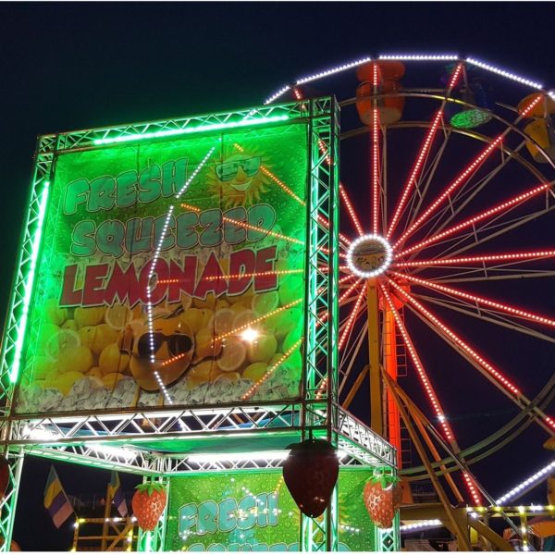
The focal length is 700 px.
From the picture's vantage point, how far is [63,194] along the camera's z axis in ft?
30.8

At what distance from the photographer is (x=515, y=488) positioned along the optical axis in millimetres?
12734

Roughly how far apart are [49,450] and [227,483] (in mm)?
3495

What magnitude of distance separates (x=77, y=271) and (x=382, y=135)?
8.91 metres

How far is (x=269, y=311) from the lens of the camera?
321 inches

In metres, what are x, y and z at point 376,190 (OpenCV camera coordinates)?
(2.14, -1.88, 15.03)

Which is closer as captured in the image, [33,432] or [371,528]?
[33,432]

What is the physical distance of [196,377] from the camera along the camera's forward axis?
8.12 m

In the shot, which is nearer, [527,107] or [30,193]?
[30,193]

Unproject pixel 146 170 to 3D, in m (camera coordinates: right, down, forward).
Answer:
(-1.74, -1.42, 9.28)

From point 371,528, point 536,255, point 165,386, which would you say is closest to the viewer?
point 165,386

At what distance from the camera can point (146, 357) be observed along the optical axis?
8336 millimetres

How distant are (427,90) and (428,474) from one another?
7664 mm

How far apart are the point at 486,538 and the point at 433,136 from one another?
8134 mm

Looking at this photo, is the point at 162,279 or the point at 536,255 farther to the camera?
the point at 536,255

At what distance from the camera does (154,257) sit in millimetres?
8812

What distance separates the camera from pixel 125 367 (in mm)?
8375

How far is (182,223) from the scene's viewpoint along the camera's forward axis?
8875 millimetres

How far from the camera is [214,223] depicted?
8.77 m

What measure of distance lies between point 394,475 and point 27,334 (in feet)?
18.0

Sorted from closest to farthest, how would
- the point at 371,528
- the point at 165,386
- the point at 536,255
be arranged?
the point at 165,386 < the point at 371,528 < the point at 536,255

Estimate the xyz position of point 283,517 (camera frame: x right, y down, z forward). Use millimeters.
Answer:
(93, 3718, 10812)

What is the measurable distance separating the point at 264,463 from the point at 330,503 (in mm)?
4781
